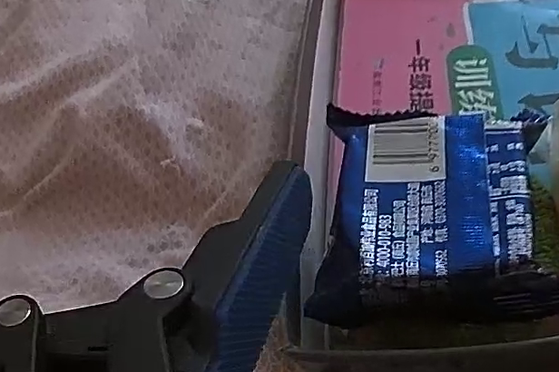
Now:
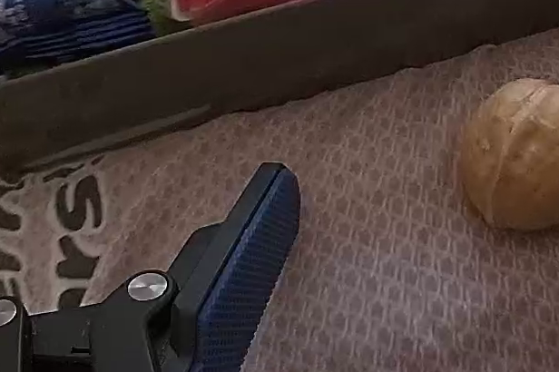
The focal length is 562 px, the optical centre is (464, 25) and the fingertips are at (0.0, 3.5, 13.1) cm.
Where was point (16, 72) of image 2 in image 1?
[395, 327]
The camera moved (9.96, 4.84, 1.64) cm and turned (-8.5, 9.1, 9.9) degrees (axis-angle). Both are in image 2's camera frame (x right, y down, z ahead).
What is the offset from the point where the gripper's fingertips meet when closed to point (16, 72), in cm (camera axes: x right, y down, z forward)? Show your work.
In image 1: (395, 327)
Lens distortion: too large to triangulate
Depth ~ 12.0 cm
Right of the camera ~ -12.6 cm
Down from the camera ~ 1.3 cm
From the fingertips = (right, down, depth) - fingertips = (-12.6, 1.3, 12.0) - (0.0, 3.5, 13.1) = (-12.6, -2.2, -1.1) cm
Between the fingers? no
